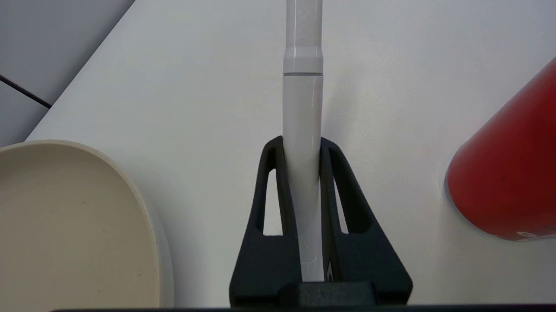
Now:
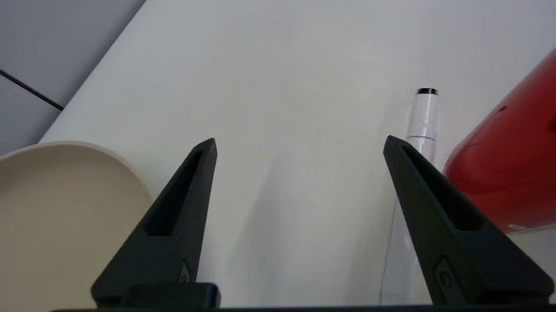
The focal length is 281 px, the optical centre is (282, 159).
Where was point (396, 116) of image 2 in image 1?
[391, 118]
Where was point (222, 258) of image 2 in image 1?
[210, 263]
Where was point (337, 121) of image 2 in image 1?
[331, 123]
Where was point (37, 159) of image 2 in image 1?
[21, 158]
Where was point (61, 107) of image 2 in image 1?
[48, 105]
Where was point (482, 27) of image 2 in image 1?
[481, 28]
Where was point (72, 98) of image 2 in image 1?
[59, 96]
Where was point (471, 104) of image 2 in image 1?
[468, 107]
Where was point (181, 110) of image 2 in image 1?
[172, 110]
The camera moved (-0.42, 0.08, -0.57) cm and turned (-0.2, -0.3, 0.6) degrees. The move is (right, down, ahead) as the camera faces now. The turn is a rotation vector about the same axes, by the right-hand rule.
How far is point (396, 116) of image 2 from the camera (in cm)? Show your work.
In image 1: (391, 118)
Lens distortion: small
Without the rotation = (391, 118) rotated by (0.2, 0.3, -0.6) degrees = (392, 116)
Parallax in x = 392 - 396 = -4 px, too small to triangulate
Depth by eye ≈ 18.9 cm
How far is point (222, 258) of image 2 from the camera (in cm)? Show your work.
In image 1: (210, 263)
Lens distortion: small
Without the rotation = (210, 263) rotated by (0.2, 0.3, -0.6) degrees = (213, 262)
Parallax in x = 213 - 222 = -9 px, too small to triangulate
Depth by eye ≈ 17.6 cm
